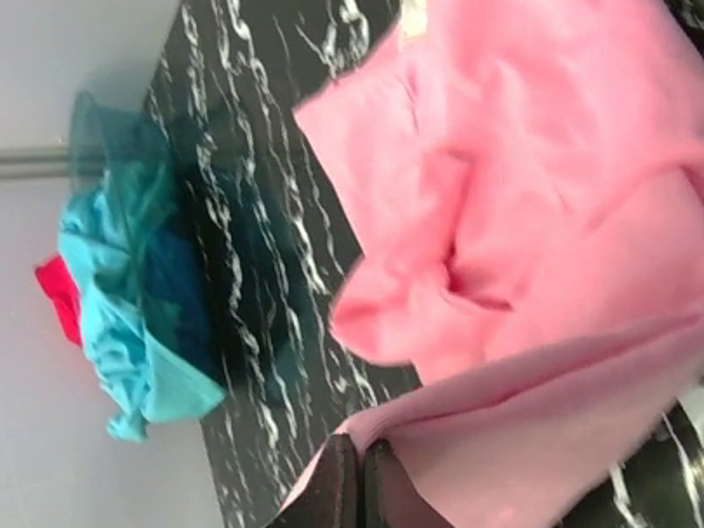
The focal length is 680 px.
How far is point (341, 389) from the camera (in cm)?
50.2
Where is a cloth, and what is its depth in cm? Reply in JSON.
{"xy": [569, 211], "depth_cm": 25.8}
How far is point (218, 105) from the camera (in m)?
0.607
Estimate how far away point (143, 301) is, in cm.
65.8
